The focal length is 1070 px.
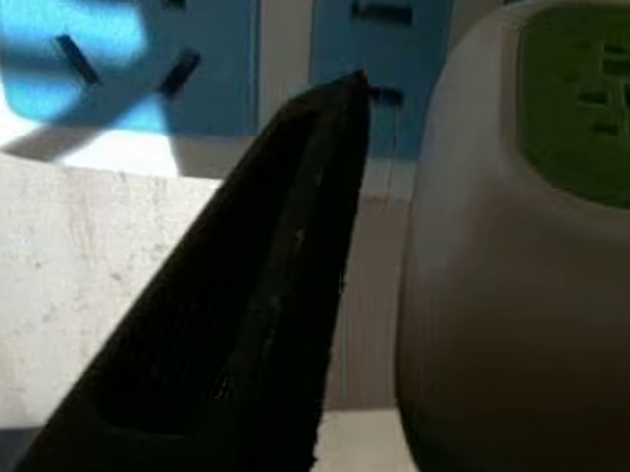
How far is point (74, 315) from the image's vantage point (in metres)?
0.22

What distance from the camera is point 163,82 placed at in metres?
0.15

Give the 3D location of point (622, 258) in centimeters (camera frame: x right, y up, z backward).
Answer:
(2.3, -0.2, -7.7)

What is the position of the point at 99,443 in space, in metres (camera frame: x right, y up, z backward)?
(-0.015, -0.015, -0.083)

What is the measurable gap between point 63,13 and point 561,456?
0.10 m

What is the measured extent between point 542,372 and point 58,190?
0.454 ft

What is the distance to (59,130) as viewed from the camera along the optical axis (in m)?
0.16

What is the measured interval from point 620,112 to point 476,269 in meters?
0.02

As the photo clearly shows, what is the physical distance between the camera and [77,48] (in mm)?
150

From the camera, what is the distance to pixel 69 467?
0.267 feet

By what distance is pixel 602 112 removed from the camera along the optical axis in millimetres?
89

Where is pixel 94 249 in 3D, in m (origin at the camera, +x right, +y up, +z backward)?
(-0.038, -0.002, -0.209)

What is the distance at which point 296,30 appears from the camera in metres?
0.14

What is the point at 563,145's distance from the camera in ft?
0.28

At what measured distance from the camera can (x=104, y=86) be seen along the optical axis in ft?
0.50
